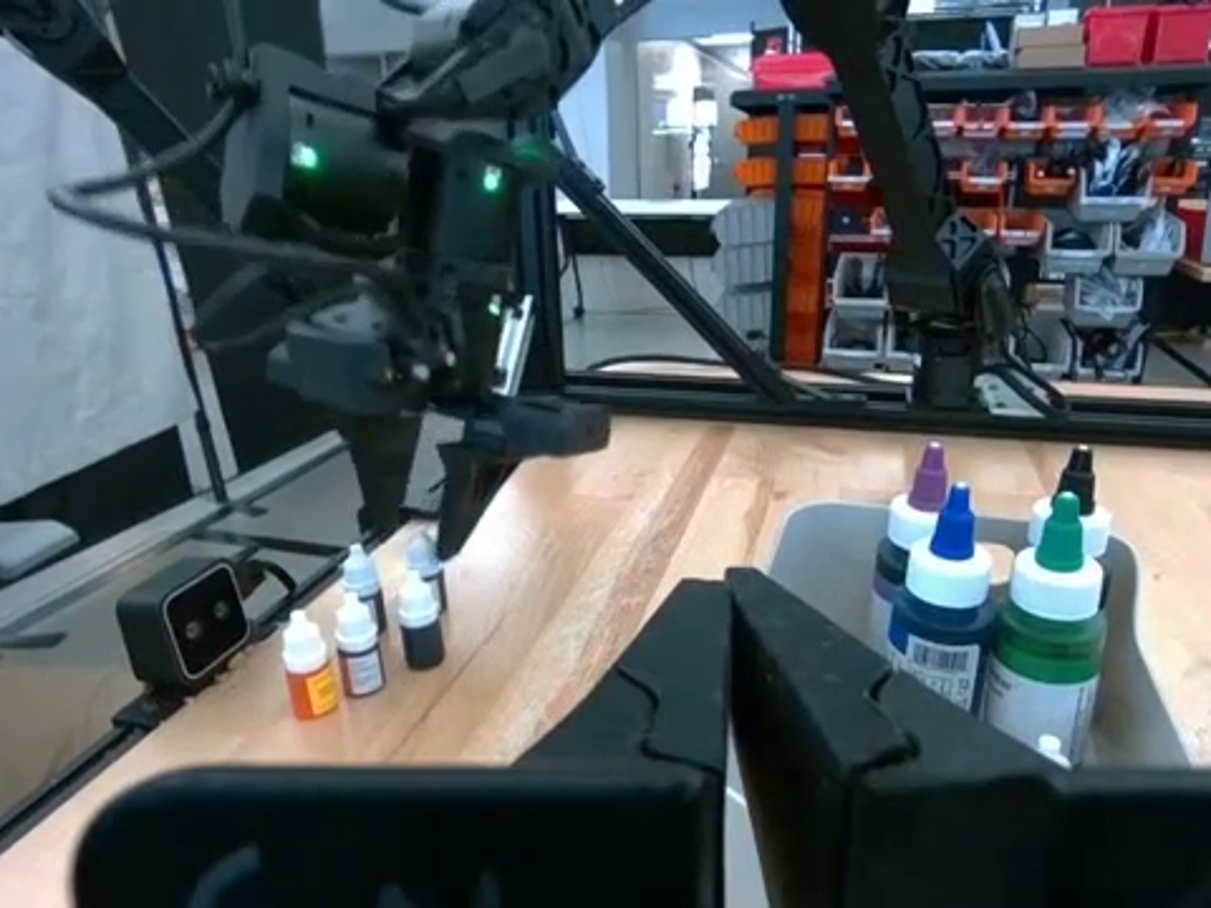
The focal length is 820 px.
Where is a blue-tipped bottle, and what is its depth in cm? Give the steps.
Position in the image: (939, 626)
Edges: (907, 585), (987, 601)
Apparent span = √((987 - 907)² + (601 - 585)²) = 82 px
Physical span ≈ 2.8 cm
Distance = focal length × physical span / apparent span = 820 × 2.8 / 82 = 28.0 cm
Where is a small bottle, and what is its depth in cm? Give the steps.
Position in the image: (314, 682)
Edges: (297, 610), (318, 714)
Apparent span = √((318 - 297)² + (714 - 610)²) = 106 px
Physical span ≈ 4.7 cm
Distance = focal length × physical span / apparent span = 820 × 4.7 / 106 = 36.4 cm
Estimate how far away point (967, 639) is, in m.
0.292
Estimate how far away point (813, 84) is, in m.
2.320
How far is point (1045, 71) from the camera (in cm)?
190.3
